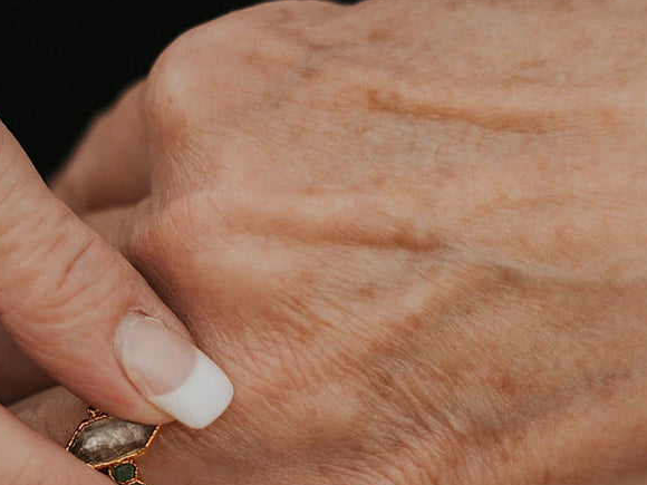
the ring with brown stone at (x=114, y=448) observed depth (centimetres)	19.8
